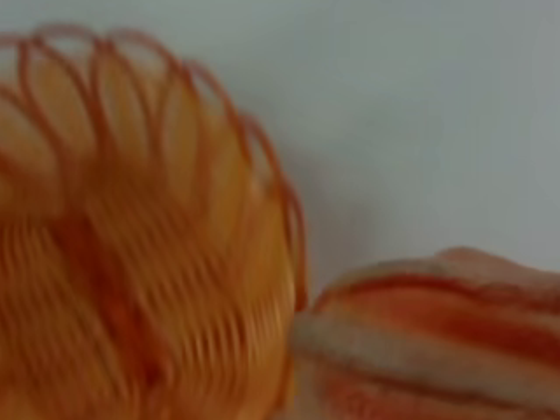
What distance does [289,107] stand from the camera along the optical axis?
0.396m

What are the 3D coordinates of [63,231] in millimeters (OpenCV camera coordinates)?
(-80, 8, 389)

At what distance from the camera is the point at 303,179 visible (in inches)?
14.92

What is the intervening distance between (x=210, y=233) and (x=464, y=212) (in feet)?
0.286

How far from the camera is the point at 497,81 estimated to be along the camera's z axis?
14.96 inches

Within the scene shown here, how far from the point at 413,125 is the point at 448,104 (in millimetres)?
14

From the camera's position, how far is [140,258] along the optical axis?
376 millimetres

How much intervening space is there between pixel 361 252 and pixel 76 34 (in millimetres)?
162

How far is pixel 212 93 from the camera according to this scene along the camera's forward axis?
406mm

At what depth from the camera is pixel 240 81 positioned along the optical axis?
407mm

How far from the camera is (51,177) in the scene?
0.400 metres

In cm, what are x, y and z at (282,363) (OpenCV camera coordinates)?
(0.1, 4.9, 34.5)

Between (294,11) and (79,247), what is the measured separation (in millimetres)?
126

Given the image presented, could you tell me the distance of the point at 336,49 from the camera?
40.3cm

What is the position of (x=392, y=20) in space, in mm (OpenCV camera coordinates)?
(43, -72, 404)

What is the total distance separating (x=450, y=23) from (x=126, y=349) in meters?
0.168

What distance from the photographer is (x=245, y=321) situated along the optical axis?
35.5 centimetres

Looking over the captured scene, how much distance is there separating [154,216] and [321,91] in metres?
0.078
